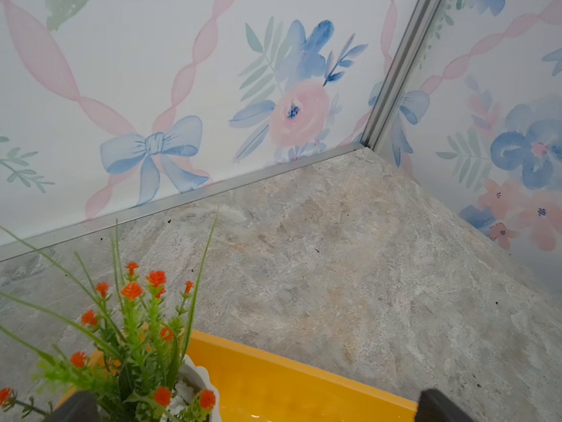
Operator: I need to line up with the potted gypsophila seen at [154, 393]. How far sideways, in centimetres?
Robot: left 5.1cm
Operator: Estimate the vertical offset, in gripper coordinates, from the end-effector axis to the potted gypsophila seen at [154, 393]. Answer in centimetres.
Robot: down 5.7cm
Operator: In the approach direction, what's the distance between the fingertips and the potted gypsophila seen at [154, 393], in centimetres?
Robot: 4.5cm
